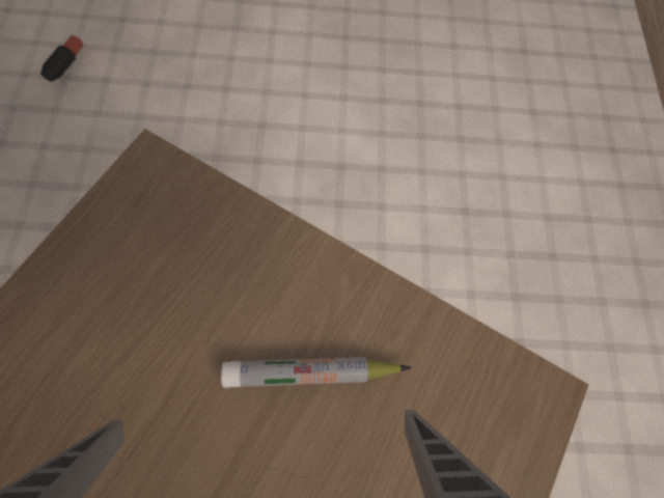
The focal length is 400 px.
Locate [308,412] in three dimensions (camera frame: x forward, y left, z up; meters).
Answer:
(0.244, 0.014, -0.099)

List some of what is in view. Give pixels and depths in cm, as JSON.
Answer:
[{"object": "marker", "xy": [305, 371], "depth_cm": 23.8}, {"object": "plug", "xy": [61, 58], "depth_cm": 30.3}]

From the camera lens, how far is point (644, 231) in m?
0.298

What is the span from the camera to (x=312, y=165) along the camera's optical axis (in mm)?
299

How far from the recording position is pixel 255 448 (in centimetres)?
23.6

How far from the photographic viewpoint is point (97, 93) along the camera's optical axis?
30.8 centimetres

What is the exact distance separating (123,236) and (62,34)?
187 mm

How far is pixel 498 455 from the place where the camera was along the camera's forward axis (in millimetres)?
243

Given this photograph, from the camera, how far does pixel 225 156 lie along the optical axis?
0.976 ft

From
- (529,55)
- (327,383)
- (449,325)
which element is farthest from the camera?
(529,55)

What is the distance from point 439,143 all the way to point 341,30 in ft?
0.430

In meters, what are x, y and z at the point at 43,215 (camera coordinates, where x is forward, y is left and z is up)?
(0.275, 0.197, 0.023)

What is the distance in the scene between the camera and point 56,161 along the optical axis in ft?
0.946

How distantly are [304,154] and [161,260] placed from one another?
12.6 cm

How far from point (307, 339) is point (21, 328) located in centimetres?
17.7

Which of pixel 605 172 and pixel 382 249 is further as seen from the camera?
pixel 605 172

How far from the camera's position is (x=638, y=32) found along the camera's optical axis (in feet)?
1.184

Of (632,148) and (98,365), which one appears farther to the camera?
(632,148)
